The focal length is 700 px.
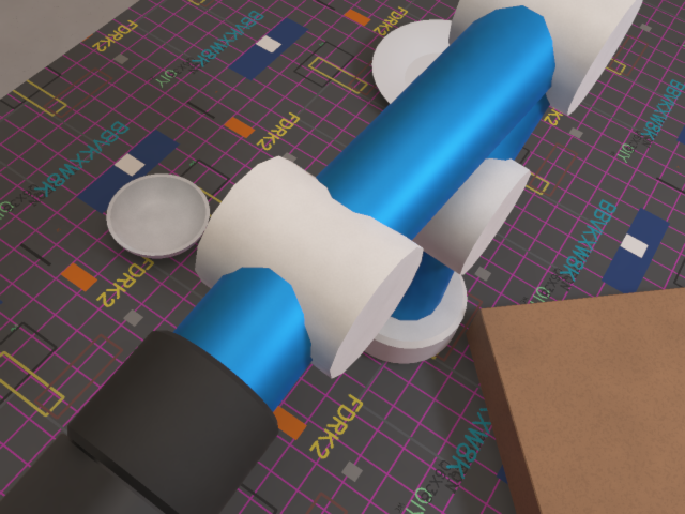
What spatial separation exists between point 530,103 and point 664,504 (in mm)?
279

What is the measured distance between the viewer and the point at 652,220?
2.094ft

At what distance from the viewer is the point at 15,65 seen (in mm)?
1618

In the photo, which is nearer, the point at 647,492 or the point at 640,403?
the point at 647,492

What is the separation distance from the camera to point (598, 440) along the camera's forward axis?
1.555 feet

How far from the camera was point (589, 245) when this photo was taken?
2.019 ft

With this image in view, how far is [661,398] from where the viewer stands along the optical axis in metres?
0.495

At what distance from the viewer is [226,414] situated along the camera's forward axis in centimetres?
27.4

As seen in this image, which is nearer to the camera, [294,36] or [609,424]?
[609,424]

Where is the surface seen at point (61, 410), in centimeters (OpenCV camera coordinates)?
(-19.8, 10.8, 49.2)

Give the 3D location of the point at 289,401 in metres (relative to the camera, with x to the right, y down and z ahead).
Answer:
(-0.039, 0.106, 0.513)

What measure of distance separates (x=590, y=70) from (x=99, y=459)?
0.306 metres

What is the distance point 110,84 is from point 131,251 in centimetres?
20.8

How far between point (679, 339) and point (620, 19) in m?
0.269

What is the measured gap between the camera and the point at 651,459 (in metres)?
0.470

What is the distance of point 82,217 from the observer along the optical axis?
57.9cm

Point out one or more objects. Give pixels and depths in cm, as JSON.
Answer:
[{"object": "bowl", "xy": [157, 215], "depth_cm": 58.3}]

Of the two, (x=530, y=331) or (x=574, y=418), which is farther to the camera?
(x=530, y=331)
